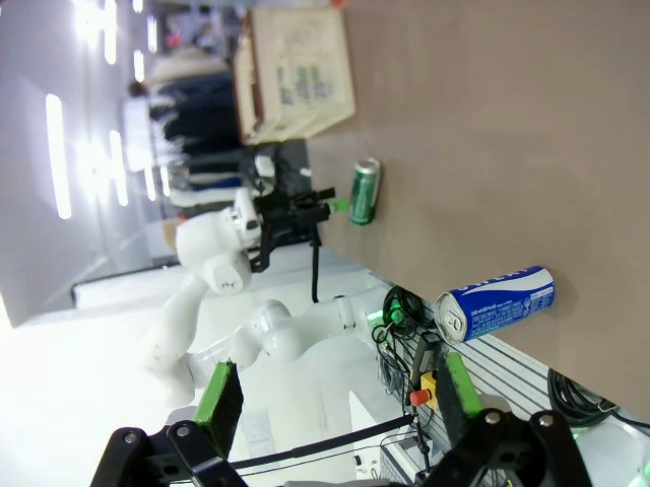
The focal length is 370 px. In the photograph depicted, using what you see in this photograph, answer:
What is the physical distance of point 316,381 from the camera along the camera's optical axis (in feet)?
6.341

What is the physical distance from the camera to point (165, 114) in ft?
4.930

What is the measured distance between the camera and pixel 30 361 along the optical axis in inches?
62.31

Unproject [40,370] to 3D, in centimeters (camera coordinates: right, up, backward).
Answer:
(-167.7, -69.0, -160.4)

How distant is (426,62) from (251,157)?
4.272ft

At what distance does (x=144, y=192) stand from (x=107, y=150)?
0.476 meters

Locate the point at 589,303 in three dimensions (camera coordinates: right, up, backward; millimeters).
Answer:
(253, -51, -297)

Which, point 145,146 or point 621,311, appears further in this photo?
point 145,146

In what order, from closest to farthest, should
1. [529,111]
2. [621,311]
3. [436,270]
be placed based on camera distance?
1. [621,311]
2. [529,111]
3. [436,270]

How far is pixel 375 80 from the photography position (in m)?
0.633

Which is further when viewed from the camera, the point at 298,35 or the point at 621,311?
the point at 298,35

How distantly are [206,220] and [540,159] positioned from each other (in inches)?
22.92

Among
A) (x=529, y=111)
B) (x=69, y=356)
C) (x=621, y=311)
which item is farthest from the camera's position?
(x=69, y=356)

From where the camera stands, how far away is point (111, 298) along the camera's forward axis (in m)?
1.761

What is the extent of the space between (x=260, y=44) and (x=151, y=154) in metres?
2.371

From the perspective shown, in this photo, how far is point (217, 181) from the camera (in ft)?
5.517

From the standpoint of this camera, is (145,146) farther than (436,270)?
Yes

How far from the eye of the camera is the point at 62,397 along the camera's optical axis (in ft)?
5.432

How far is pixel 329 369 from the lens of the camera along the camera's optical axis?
1.937 meters

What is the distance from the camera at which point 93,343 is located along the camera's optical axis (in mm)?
1649

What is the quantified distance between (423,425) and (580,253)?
731 mm

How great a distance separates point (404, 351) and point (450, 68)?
0.712 meters

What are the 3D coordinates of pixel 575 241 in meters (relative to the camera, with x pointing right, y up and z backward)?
(0.239, 0.010, -0.306)
